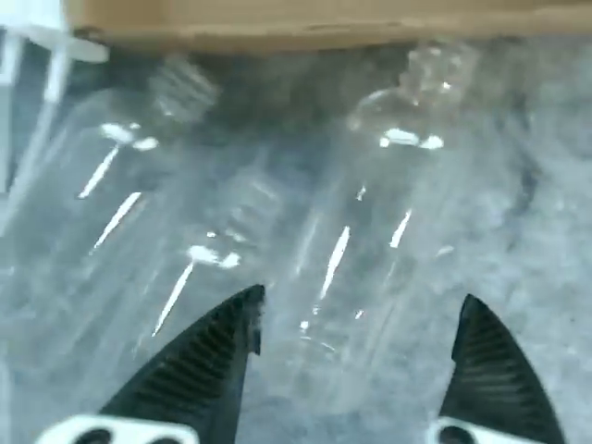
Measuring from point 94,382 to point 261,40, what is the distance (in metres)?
0.15

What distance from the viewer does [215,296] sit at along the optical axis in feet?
0.52

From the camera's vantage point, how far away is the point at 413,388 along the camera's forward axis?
161 millimetres

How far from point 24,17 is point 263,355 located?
0.457 ft

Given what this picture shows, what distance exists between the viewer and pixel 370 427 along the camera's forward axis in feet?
0.55

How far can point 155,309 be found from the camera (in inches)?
6.46

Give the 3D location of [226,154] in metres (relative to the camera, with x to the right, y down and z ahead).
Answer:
(-0.029, -0.024, 0.147)

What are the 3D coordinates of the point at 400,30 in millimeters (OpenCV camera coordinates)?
(27, -55, 119)

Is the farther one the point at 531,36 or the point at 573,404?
the point at 573,404

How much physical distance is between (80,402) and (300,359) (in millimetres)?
98

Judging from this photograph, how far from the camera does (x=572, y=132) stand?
0.13 m

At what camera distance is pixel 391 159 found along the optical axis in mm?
142

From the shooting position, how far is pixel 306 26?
0.11m

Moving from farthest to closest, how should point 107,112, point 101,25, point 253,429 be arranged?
point 253,429, point 107,112, point 101,25

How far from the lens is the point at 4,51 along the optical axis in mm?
146

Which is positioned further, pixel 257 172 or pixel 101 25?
pixel 257 172

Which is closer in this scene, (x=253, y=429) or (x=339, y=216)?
(x=339, y=216)

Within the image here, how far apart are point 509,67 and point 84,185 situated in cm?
15.2

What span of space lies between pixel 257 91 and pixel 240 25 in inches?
1.38

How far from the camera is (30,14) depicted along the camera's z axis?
12.6 centimetres

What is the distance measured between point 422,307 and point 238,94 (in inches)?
3.94

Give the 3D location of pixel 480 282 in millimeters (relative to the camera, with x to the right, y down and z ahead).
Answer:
(62, 21, 148)

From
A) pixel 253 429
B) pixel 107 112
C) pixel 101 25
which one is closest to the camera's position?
pixel 101 25
